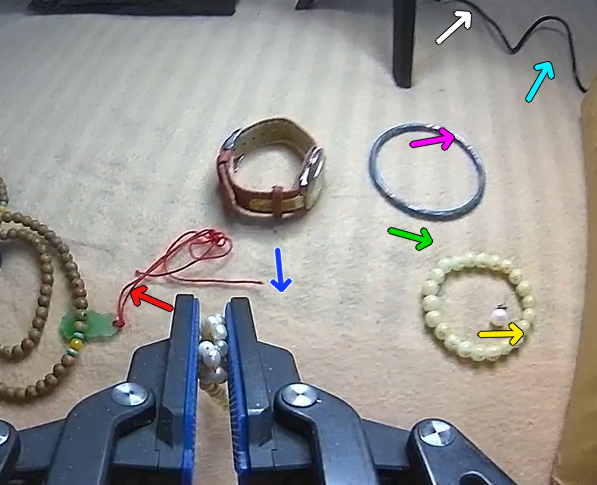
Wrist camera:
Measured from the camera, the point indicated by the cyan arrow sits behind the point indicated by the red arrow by 93 millimetres.
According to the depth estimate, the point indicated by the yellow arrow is 200 millimetres from the camera.
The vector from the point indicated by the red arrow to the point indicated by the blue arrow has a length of 74 millimetres.
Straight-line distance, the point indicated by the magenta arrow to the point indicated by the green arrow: 80 millimetres.
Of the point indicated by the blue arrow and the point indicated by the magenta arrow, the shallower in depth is the point indicated by the blue arrow.
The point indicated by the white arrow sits 340 millimetres from the camera.
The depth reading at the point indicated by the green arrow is 231 millimetres.
